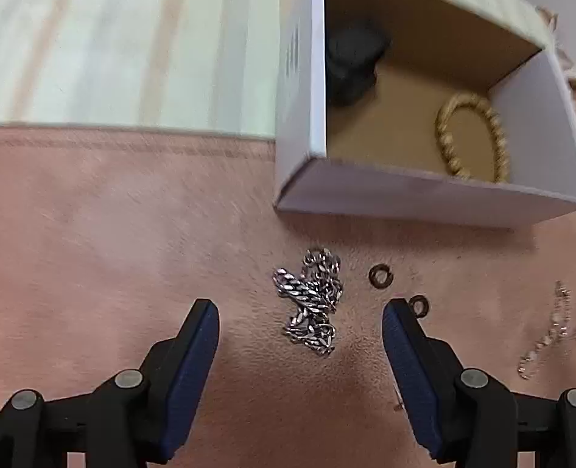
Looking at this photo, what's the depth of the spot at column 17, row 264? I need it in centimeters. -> 15.2 centimeters
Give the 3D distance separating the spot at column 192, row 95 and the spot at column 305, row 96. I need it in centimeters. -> 8.5 centimeters
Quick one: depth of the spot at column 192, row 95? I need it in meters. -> 0.194 meters
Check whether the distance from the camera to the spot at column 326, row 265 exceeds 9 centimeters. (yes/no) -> yes
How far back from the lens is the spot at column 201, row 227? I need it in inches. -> 7.2 inches
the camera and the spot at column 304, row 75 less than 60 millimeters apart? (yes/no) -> no
